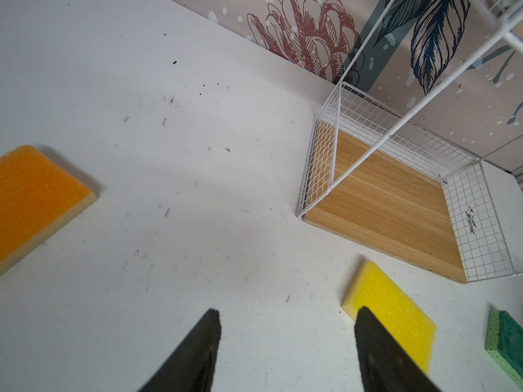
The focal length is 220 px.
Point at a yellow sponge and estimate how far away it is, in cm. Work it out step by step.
Pixel: (376, 293)
Edges: (352, 282), (433, 342)
Apparent span = sqrt((433 - 352)^2 + (342 - 282)^2) = 101 px
Real span: about 12.1 cm
Distance = focal length * real span / apparent span = 220 * 12.1 / 101 = 26.4 cm
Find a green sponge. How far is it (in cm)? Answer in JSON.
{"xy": [513, 350], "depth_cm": 31.5}
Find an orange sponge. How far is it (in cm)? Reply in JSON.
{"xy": [29, 198], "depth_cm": 18.3}
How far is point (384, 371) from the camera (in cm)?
6.8
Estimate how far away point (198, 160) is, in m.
0.279
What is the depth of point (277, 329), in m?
0.229
